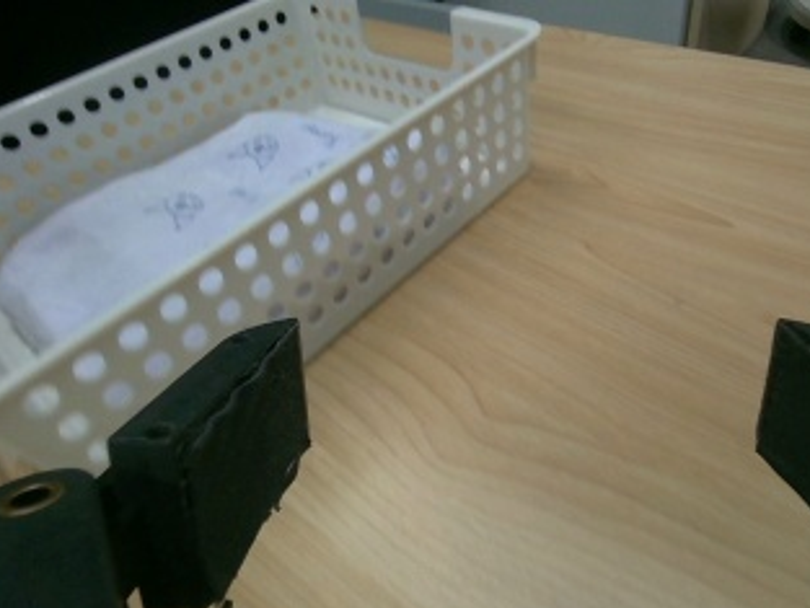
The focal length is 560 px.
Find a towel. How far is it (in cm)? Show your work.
Location: (112, 244)
Edge pixels: (2, 309), (323, 120)
Size in pixels = √((323 − 2)² + (309 − 120)²) = 373 px
Actual size ≈ 18.9 cm
Depth = focal length × actual size ÷ size in pixels = 560 × 18.9 ÷ 373 = 28.4 cm
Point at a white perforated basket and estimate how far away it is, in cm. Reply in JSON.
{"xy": [314, 262], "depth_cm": 22.9}
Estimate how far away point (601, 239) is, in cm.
28.8
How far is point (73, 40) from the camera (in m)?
0.715
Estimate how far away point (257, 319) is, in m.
0.218
